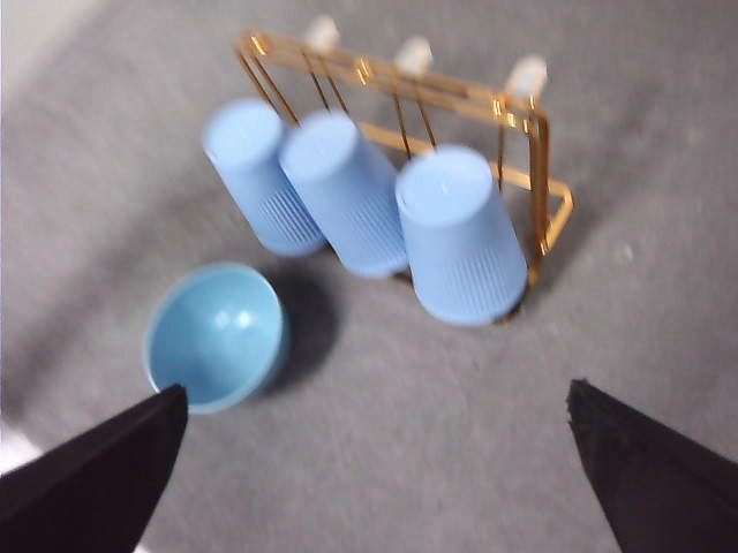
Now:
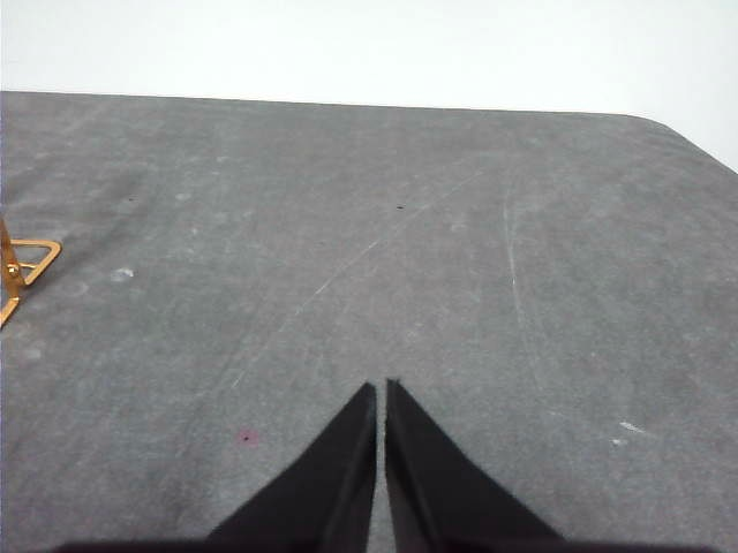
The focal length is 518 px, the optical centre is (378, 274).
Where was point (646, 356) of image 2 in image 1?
out of view
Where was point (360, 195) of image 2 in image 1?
hidden
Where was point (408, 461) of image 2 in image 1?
on the gripper
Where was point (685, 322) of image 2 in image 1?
out of view
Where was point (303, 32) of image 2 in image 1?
out of view
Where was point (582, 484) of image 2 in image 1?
out of view
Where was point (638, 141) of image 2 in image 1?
out of view
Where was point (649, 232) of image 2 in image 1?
out of view
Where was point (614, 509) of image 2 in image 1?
out of view
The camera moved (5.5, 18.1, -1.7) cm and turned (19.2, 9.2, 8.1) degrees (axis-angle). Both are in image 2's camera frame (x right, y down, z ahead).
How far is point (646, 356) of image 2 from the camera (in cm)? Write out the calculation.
Same point in image 1: out of view, so can't triangulate
Depth by eye ≈ 31.5 cm
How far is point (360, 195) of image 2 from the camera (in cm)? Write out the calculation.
Same point in image 1: hidden, so can't triangulate
Depth by eye ≈ 47.8 cm
